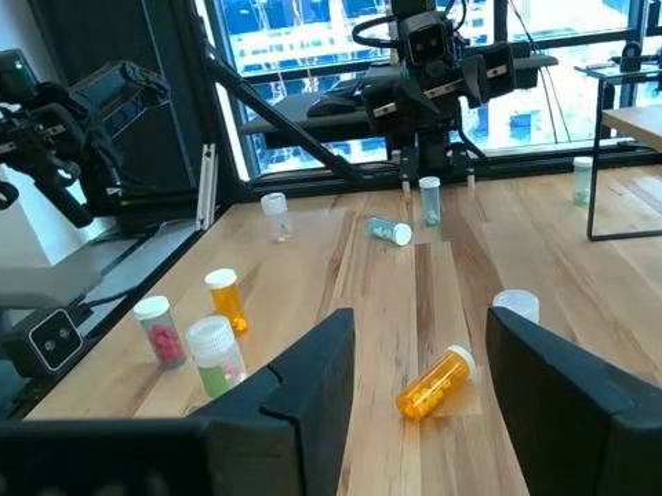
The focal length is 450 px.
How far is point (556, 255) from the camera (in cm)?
49.6
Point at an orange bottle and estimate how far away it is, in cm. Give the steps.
Position in the image: (436, 385)
Endpoints: (404, 413), (468, 354)
Size in pixels = √((468 − 404)² + (413 − 354)²) = 87 px
Actual size ≈ 6.3 cm
Distance = focal length × actual size ÷ size in pixels = 450 × 6.3 ÷ 87 = 32.6 cm
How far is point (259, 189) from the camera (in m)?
0.781
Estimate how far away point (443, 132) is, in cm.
72.1
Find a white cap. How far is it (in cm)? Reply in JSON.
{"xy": [153, 305], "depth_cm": 36.9}
